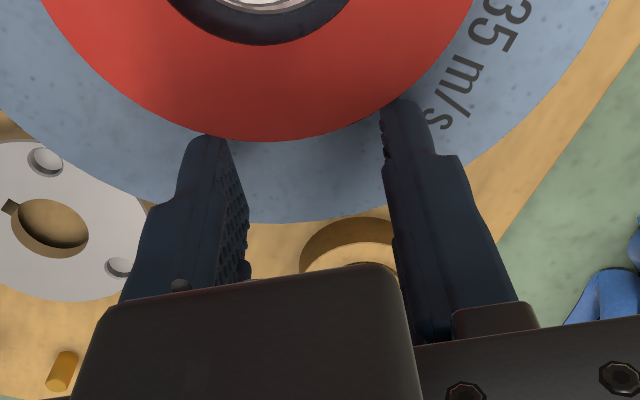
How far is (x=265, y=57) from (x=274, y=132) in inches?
0.80

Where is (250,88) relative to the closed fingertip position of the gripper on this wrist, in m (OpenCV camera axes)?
(-0.015, -0.017, -0.017)

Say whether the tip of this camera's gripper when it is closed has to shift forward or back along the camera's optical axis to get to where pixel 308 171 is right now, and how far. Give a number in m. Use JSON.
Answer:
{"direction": "forward", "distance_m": 0.030}

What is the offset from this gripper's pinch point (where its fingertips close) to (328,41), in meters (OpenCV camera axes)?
(0.005, -0.027, -0.023)

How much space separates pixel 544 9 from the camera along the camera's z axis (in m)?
0.16

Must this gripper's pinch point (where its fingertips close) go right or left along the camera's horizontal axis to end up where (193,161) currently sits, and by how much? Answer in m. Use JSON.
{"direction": "left", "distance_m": 0.029}

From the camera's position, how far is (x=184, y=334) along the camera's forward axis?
53 millimetres

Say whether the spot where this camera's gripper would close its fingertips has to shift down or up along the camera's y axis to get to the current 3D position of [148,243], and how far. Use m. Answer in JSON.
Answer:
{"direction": "down", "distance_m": 0.020}

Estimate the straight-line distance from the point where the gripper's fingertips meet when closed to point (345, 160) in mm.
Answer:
31

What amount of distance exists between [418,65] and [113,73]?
0.245 feet

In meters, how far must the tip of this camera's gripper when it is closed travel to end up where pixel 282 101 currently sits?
0.02

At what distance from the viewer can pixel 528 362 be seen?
0.07 metres

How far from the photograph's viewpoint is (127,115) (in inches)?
6.90

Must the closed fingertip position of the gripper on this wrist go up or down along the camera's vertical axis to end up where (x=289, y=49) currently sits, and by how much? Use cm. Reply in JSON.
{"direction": "up", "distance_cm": 2.5}

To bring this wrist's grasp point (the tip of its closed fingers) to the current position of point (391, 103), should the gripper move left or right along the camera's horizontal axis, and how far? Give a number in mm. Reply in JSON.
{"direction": "right", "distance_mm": 21}

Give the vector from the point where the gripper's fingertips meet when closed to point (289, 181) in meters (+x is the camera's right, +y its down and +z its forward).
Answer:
(-0.008, 0.005, 0.032)

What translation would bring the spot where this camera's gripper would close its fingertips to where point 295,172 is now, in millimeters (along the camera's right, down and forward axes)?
(-5, 2, 31)

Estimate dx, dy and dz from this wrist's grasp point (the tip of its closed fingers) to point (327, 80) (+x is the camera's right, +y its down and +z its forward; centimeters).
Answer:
(0.5, -1.8, -1.8)

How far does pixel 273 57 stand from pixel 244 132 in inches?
0.86

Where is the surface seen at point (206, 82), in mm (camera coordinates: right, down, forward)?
(-28, -29, 140)
